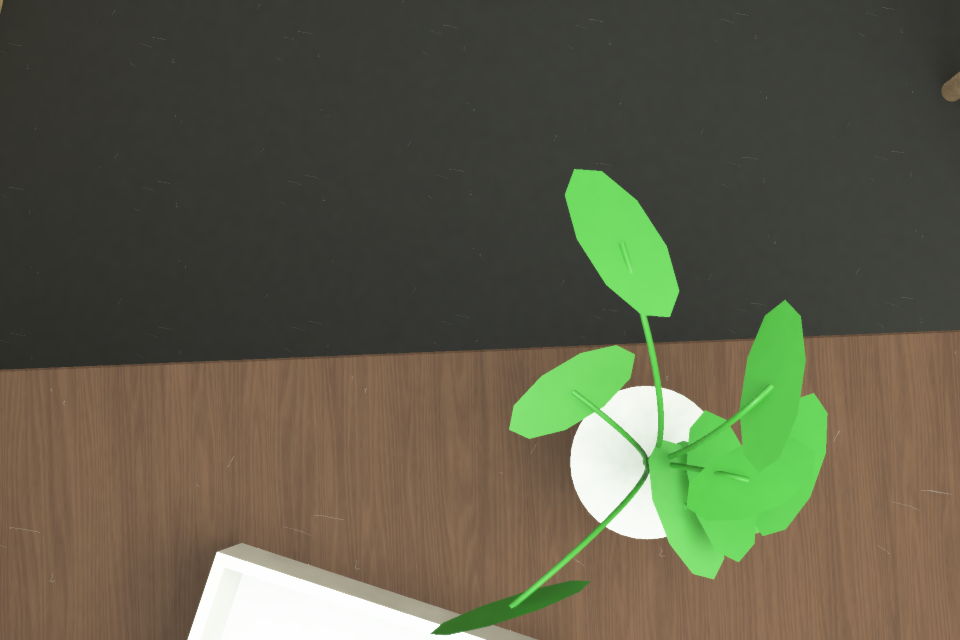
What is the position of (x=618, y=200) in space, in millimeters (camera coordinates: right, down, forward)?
(85, -73, 935)

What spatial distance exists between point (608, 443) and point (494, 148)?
923mm

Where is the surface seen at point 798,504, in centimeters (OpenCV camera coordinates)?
(22.6, 13.1, 108.0)

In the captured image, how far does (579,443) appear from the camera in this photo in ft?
3.927

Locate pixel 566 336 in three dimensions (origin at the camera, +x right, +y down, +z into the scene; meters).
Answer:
(0.115, 0.022, 2.033)

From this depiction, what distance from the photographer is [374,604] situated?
3.854 feet

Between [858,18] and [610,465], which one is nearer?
[610,465]

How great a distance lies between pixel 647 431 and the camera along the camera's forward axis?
3.929 feet

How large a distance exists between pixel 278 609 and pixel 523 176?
0.909 m

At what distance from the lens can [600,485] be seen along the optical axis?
1.194 m

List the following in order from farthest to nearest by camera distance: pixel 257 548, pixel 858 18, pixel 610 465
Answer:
1. pixel 858 18
2. pixel 257 548
3. pixel 610 465

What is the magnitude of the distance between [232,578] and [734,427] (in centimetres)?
44.1

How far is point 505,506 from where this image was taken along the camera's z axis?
4.265ft

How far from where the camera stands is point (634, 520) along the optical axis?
119.1cm

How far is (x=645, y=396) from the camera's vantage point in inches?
47.24

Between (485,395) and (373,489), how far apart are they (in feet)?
0.410

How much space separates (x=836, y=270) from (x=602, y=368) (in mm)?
1043

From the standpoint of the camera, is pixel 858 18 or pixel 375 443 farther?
pixel 858 18

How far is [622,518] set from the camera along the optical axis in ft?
3.910

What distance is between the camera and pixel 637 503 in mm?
1193

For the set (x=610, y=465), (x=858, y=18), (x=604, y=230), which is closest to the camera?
(x=604, y=230)

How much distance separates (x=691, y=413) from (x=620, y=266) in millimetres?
298
